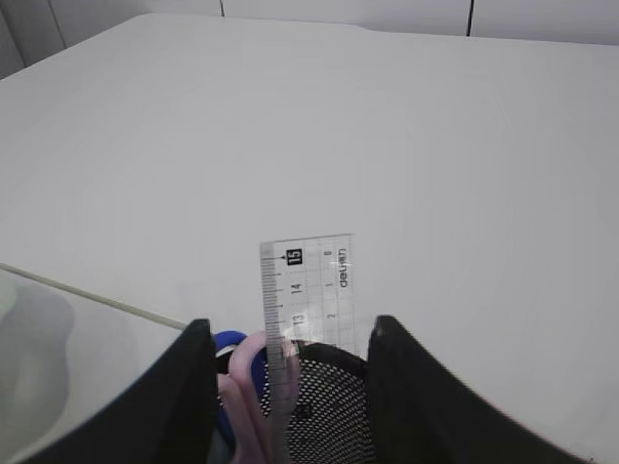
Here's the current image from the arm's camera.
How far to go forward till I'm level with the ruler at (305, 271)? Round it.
Approx. 3 centimeters

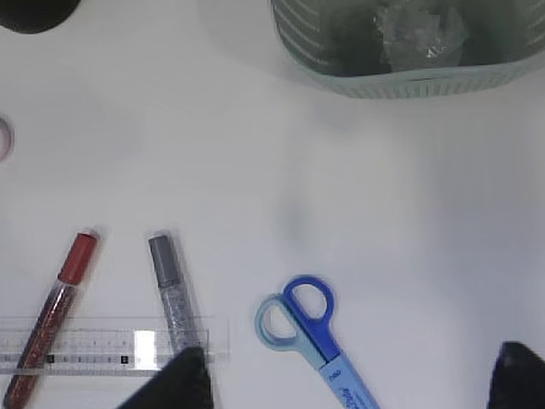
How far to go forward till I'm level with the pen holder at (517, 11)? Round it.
Approx. 29 centimeters

